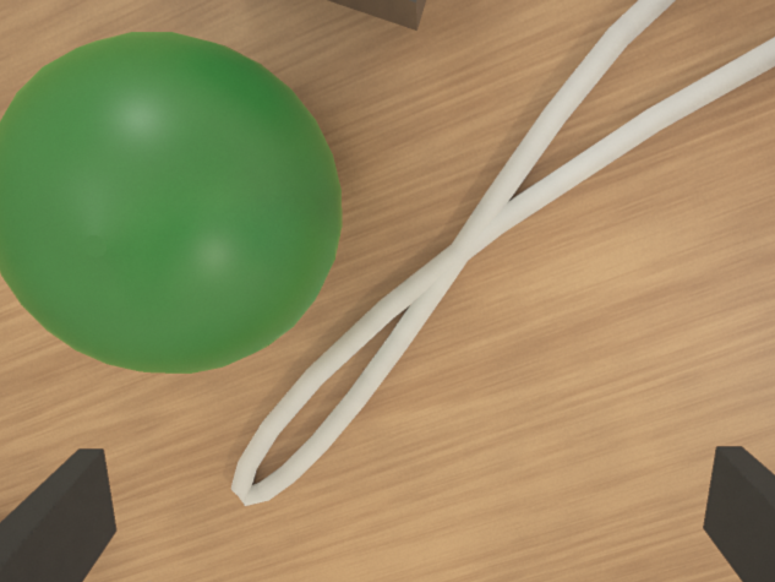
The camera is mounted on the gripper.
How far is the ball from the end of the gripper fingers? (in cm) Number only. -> 6.2
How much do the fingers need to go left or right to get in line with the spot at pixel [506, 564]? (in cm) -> right by 3.5
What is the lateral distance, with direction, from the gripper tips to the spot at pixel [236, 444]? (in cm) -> left by 5.4
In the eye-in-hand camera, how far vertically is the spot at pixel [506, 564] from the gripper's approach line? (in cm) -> down by 9.0
